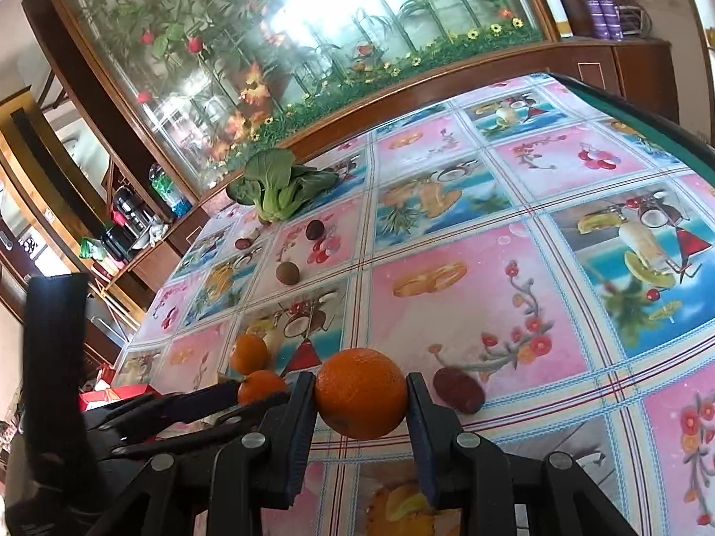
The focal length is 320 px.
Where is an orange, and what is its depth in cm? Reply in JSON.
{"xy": [359, 392], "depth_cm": 10.0}
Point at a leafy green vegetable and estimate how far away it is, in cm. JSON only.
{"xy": [277, 186], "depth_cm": 39.0}
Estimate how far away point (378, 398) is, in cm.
10.1
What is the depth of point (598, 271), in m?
0.145
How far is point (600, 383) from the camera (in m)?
0.109
